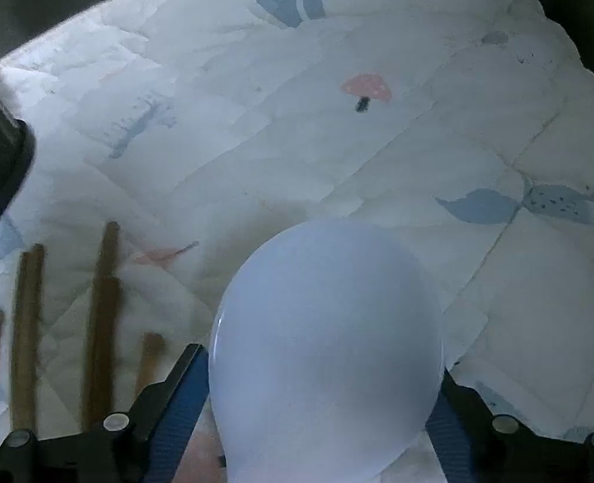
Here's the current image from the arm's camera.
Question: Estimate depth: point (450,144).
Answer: Approx. 0.167 metres

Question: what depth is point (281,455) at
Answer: Approx. 0.097 metres

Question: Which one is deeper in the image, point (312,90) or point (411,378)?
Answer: Point (312,90)

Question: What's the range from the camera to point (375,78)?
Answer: Approx. 0.194 metres

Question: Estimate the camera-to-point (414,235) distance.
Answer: Approx. 0.146 metres

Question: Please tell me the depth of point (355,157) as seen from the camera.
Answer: Approx. 0.170 metres

